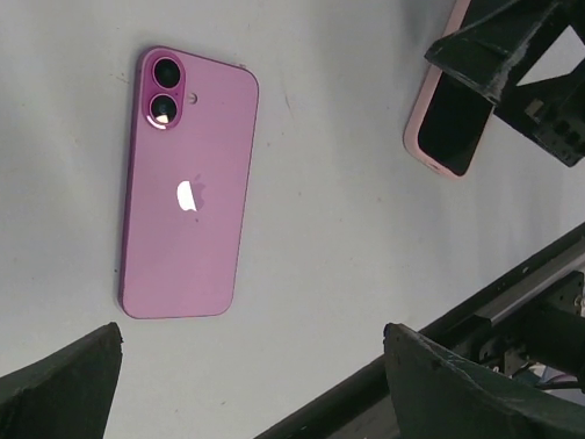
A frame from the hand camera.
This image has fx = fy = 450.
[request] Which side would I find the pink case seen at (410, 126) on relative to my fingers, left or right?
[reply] right
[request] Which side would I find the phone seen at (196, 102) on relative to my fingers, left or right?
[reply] left
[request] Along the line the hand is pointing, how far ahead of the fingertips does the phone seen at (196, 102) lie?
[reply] roughly 14.9 centimeters
